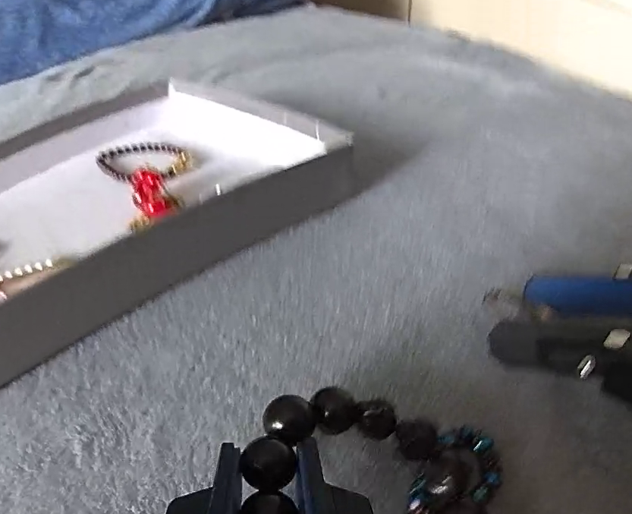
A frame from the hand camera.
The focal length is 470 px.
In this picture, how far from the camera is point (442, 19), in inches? Roughly 54.5 in.
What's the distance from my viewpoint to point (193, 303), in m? Approximately 0.191 m.
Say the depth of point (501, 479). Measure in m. The camera is 0.128 m from point (501, 479).
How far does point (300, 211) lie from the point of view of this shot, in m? Roughly 0.239 m from the viewpoint.
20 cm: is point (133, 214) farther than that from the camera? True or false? true
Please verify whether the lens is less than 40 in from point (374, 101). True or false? true
